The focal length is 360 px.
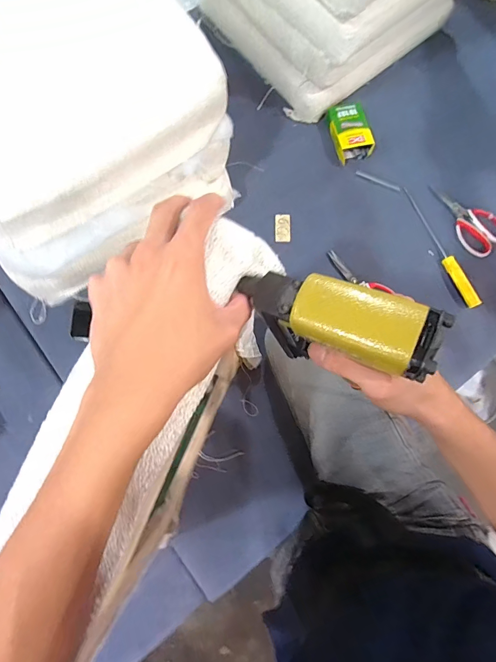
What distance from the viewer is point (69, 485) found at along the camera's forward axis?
191mm

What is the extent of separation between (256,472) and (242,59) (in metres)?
0.925

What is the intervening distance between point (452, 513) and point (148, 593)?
1.667ft

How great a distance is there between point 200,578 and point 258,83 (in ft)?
3.433

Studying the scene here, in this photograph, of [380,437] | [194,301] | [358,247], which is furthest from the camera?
[358,247]

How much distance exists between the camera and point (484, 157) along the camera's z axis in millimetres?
845

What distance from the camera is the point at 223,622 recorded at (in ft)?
4.355

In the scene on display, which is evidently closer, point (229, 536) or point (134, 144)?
point (134, 144)

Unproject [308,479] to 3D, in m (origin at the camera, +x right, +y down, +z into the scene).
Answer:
(0.107, 0.261, 0.632)

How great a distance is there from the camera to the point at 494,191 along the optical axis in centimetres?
82.2

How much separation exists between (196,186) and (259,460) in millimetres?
535

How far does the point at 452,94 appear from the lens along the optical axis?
2.875 ft

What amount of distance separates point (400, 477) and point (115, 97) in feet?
2.338

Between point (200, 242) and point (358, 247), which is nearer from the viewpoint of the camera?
point (200, 242)

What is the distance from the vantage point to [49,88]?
0.538 metres

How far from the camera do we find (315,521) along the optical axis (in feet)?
1.829

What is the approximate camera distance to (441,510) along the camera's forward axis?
486mm

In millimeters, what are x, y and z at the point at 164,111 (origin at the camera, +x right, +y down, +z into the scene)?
(-131, -343, 564)

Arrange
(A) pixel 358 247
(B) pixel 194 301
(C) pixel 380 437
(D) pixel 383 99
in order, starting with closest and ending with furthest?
(B) pixel 194 301
(C) pixel 380 437
(A) pixel 358 247
(D) pixel 383 99

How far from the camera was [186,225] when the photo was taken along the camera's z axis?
23.0cm

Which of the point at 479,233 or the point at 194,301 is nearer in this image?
the point at 194,301

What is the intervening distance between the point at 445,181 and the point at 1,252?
3.055 feet

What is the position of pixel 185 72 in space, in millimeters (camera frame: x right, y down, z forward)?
(-98, -408, 568)
